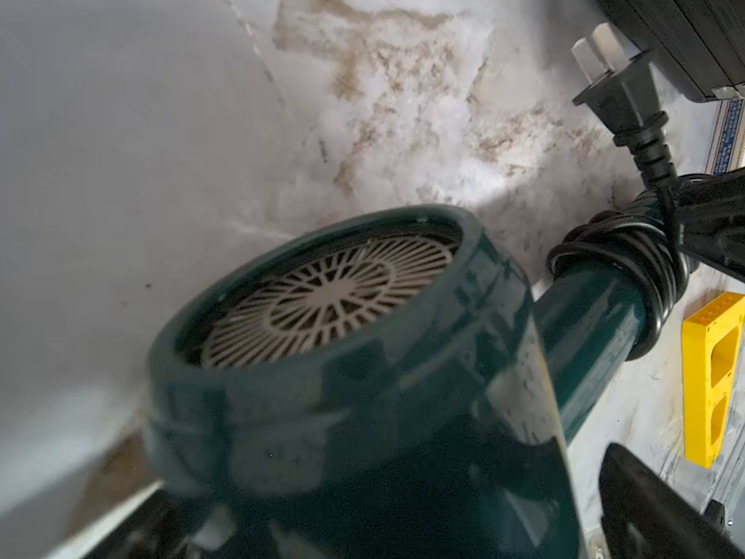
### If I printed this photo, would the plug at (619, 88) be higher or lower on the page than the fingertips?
Higher.

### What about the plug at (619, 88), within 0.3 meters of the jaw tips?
Yes.

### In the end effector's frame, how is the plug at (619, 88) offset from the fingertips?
0.068 meters to the right, 0.067 meters up, 0.078 meters forward.

